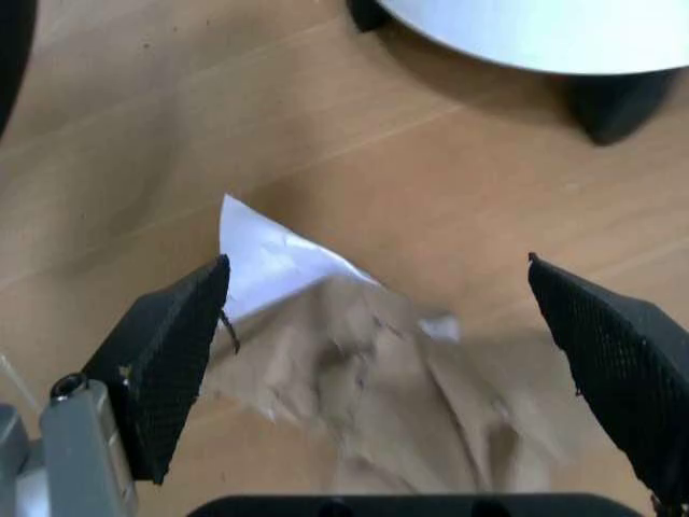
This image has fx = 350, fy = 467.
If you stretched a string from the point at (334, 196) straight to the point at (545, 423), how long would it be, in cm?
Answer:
~18.8 cm
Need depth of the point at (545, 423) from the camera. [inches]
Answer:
~8.0 in
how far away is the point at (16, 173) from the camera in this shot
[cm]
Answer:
~37.3 cm
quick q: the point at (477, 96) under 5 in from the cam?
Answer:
Nope
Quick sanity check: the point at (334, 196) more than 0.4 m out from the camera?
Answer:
Nope
